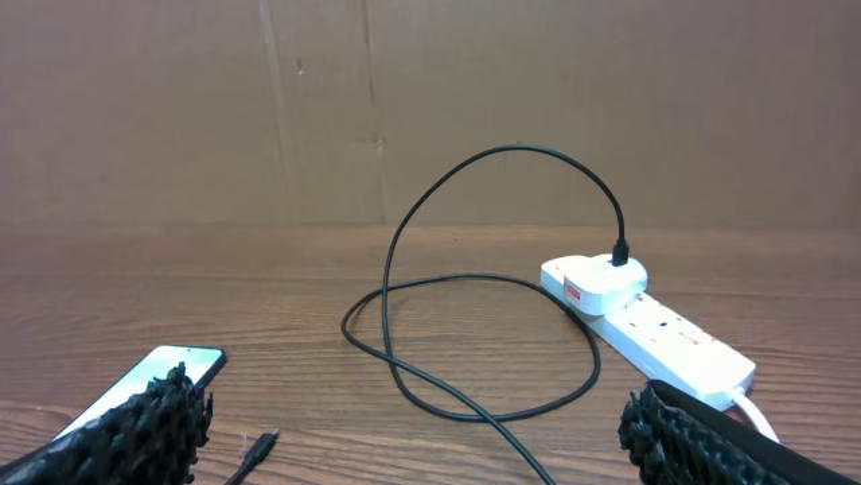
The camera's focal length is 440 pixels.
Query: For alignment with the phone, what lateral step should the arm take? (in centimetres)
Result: 19.7cm to the left, approximately.
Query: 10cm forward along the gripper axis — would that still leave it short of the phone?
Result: Yes
